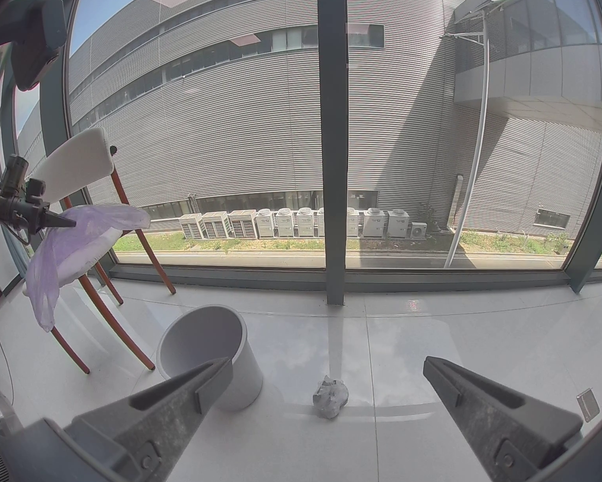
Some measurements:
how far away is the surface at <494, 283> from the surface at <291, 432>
roughly 1.021 metres

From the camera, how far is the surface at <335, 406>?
roughly 0.411 metres

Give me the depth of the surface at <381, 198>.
roughly 0.720 metres

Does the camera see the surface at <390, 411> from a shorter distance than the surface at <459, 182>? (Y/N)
Y

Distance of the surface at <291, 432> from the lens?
roughly 0.392 metres

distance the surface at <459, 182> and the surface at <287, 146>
roughly 0.646 metres

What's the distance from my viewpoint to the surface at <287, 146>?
roughly 0.683 metres

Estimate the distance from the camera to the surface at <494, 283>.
roughly 0.682 metres

